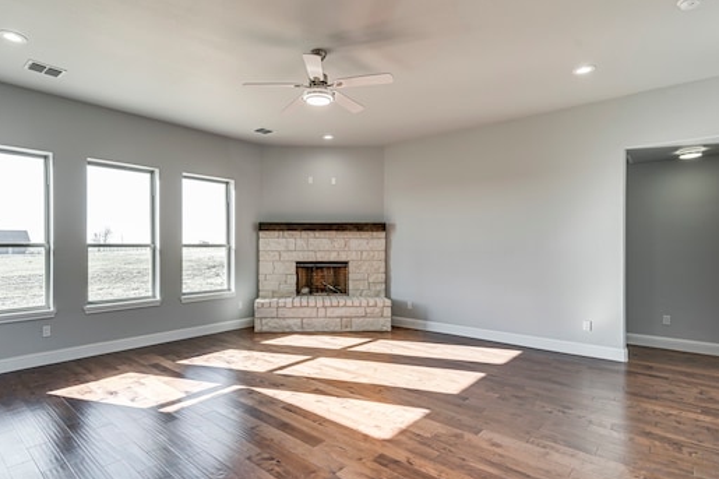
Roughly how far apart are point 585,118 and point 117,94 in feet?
17.6

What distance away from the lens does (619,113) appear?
480cm

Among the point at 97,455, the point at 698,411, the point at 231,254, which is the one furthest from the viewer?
the point at 231,254

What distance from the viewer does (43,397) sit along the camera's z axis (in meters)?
3.17

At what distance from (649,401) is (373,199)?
4456mm

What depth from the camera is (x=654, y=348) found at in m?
5.47

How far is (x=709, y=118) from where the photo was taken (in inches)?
171

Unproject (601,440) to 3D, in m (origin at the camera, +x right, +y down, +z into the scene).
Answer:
(1.60, 1.35, 2.80)

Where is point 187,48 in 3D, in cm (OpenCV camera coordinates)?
(-144, -159, 325)

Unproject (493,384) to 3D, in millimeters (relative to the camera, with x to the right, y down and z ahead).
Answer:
(1238, 1367, 3852)

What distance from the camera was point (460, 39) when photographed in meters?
3.29

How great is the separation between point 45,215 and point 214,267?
230cm

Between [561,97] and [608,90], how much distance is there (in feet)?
1.39

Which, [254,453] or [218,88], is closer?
[254,453]

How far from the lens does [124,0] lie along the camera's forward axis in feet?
8.46

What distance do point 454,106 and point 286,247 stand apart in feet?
10.8

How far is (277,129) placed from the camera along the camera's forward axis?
5650mm

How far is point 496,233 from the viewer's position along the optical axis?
569cm

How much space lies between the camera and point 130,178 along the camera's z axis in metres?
4.97

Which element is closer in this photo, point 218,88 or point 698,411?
point 698,411

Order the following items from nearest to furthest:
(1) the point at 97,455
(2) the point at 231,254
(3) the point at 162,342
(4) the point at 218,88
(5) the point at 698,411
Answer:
(1) the point at 97,455, (5) the point at 698,411, (4) the point at 218,88, (3) the point at 162,342, (2) the point at 231,254

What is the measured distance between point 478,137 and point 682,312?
3404mm

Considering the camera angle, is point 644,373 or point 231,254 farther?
point 231,254
